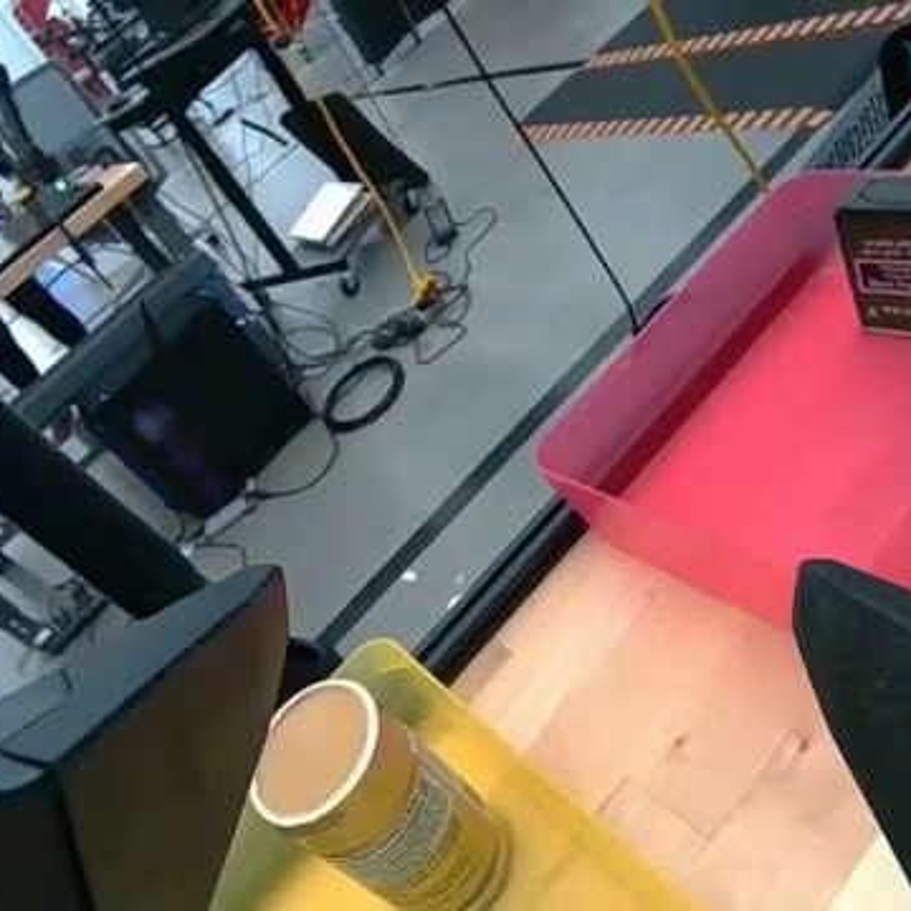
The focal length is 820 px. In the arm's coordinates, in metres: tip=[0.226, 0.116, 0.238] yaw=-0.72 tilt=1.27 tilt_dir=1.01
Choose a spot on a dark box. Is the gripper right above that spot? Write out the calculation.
Dark box: at (907, 216)
Where the gripper would land: below the image
Gap right in the image ~ 0.155 m
Gap up in the image ~ 0.313 m
Image right, in the arm's axes = (cos(yaw), sin(yaw)) = (cos(-0.72), sin(-0.72)) = (0.752, -0.659)
Image up, in the arm's axes = (-sin(yaw), cos(yaw)) = (0.659, 0.752)
Move = gap right * image right + gap up * image up = 0.155 * (0.752, -0.659) + 0.313 * (0.659, 0.752) = (0.323, 0.133) m
Target = tip + move = (0.226, 0.116) + (0.323, 0.133) = (0.549, 0.249) m
Length of the move = sqrt(0.323**2 + 0.133**2) = 0.349 m
Lined up (within 0.02 m)? 0.349 >= 0.02, so no
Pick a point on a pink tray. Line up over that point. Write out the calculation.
Pink tray: at (778, 441)
Where the gripper would land: below the image
Gap right in the image ~ 0.064 m
Gap up in the image ~ 0.279 m
Image right, in the arm's axes = (cos(yaw), sin(yaw)) = (cos(-0.72), sin(-0.72)) = (0.752, -0.659)
Image up, in the arm's axes = (-sin(yaw), cos(yaw)) = (0.659, 0.752)
Move = gap right * image right + gap up * image up = 0.064 * (0.752, -0.659) + 0.279 * (0.659, 0.752) = (0.232, 0.168) m
Target = tip + move = (0.226, 0.116) + (0.232, 0.168) = (0.458, 0.284) m
Length of the move = sqrt(0.232**2 + 0.168**2) = 0.286 m
Lined up before moving (within 0.02 m)? 0.286 >= 0.02, so no
